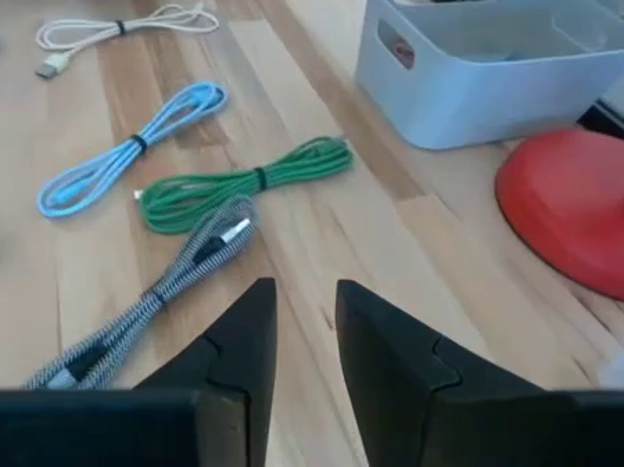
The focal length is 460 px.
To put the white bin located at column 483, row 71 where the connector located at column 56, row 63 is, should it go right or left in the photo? left
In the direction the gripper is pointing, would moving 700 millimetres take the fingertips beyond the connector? Yes.
